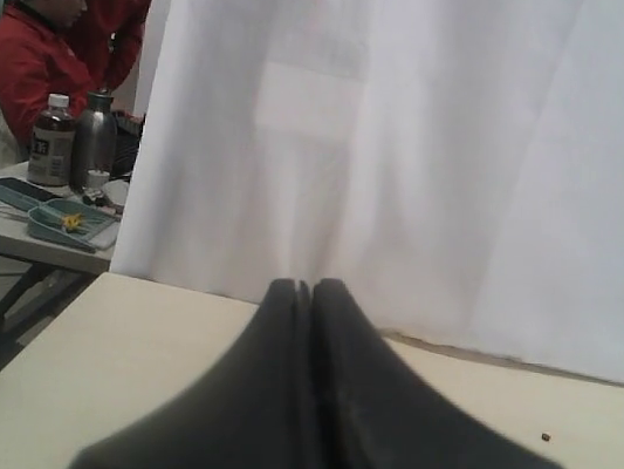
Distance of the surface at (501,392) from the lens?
25.6 in.

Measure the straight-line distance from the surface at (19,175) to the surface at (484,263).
29.9 in.

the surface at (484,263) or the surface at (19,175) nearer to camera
The surface at (484,263).

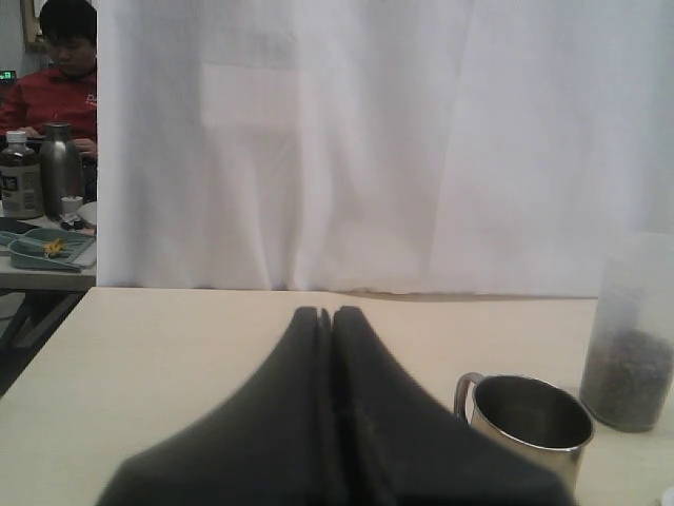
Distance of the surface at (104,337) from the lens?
22.3 in.

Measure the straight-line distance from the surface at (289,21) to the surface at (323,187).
7.8 in.

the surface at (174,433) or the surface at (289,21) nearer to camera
The surface at (174,433).

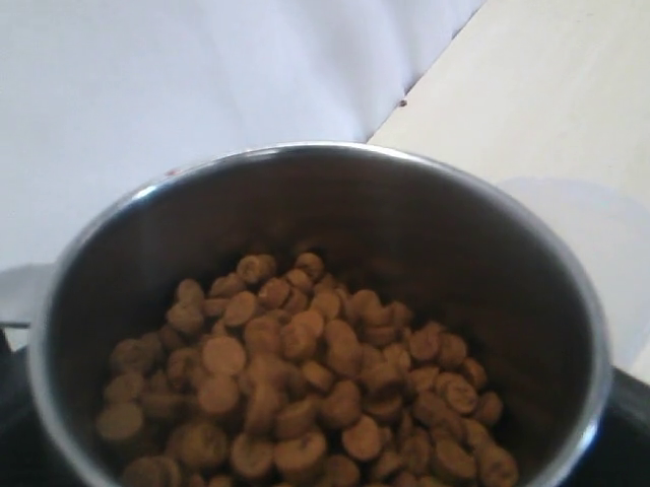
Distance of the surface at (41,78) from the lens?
10.6 in.

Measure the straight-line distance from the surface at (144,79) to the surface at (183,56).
1.3 in.

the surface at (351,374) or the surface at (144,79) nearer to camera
The surface at (351,374).

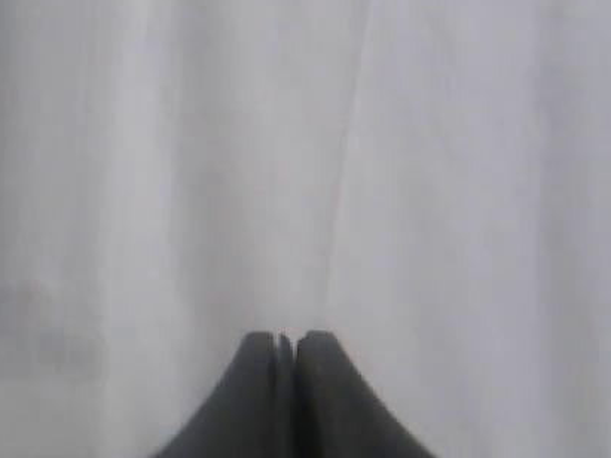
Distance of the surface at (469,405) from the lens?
29.5 in.

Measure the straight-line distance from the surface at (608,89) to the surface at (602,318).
10.1 in.

